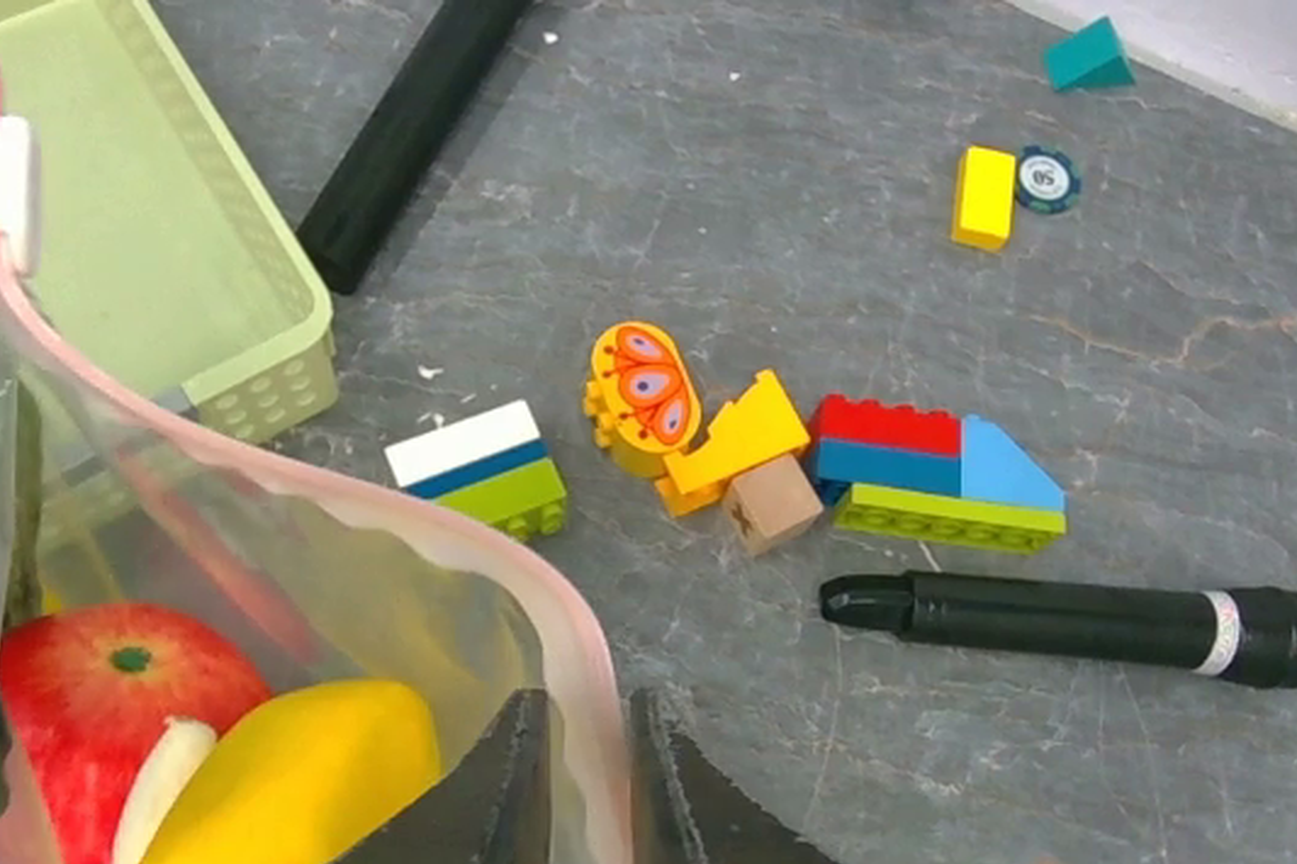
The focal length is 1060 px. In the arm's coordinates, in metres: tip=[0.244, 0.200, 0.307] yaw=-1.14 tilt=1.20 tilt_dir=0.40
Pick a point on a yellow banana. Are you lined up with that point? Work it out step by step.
Yellow banana: pixel (293, 780)
Spot straight below the gripper: (589, 705)
Error right in the picture ≈ -0.050 m
Error up in the picture ≈ -0.006 m
Picture right, in the arm's axes = (cos(yaw), sin(yaw)) = (cos(-1.14), sin(-1.14)) = (0.418, -0.909)
Picture up, in the arm's axes = (-sin(yaw), cos(yaw)) = (0.909, 0.418)
Move = error right × picture right + error up × picture up = -0.050 × (0.418, -0.909) + (-0.006) × (0.909, 0.418) = (-0.026, 0.043) m
Target = tip + move = (0.244, 0.200) + (-0.026, 0.043) = (0.218, 0.243) m
Distance to move = √((-0.026)² + 0.043²) = 0.050 m
Lined up (within 0.02 m)? 0.050 ≥ 0.02, so no
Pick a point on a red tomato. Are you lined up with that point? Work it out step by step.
Red tomato: pixel (122, 682)
Spot straight below the gripper: (589, 705)
Error right in the picture ≈ -0.092 m
Error up in the picture ≈ 0.018 m
Picture right, in the arm's axes = (cos(yaw), sin(yaw)) = (cos(-1.14), sin(-1.14)) = (0.418, -0.909)
Picture up, in the arm's axes = (-sin(yaw), cos(yaw)) = (0.909, 0.418)
Move = error right × picture right + error up × picture up = -0.092 × (0.418, -0.909) + 0.018 × (0.909, 0.418) = (-0.022, 0.091) m
Target = tip + move = (0.244, 0.200) + (-0.022, 0.091) = (0.222, 0.291) m
Distance to move = √((-0.022)² + 0.091²) = 0.094 m
Lined up (within 0.02 m)? 0.094 ≥ 0.02, so no
